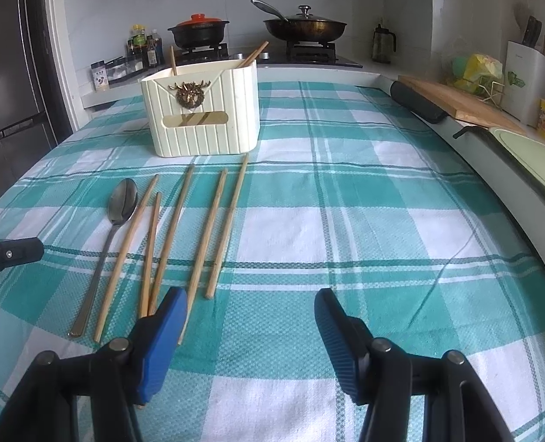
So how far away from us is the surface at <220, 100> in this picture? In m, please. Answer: Estimated at 0.322 metres.
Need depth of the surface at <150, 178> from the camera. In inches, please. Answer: About 13.1 inches.
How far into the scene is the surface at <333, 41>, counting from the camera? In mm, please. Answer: Somewhere near 1081 millimetres.
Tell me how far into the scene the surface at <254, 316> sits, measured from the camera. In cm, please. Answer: Somewhere near 18.3 centimetres.
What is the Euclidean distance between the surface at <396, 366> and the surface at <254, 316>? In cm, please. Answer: Roughly 13.1 centimetres in a straight line.
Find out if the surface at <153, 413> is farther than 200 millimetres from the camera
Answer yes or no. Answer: No
